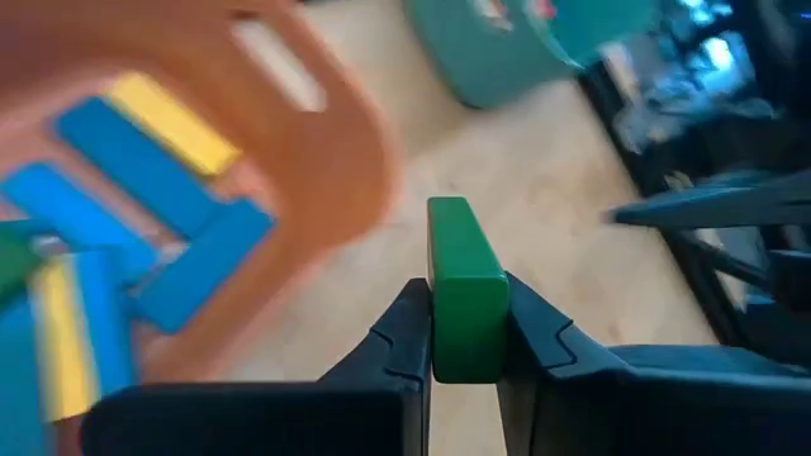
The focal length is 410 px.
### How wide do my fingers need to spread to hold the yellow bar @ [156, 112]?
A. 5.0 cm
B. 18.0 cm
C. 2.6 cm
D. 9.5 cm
C

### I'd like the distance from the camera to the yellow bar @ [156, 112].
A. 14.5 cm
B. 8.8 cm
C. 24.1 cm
C

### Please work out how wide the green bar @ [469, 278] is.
1.5 cm.

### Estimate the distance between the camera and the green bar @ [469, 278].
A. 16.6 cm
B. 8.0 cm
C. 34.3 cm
B

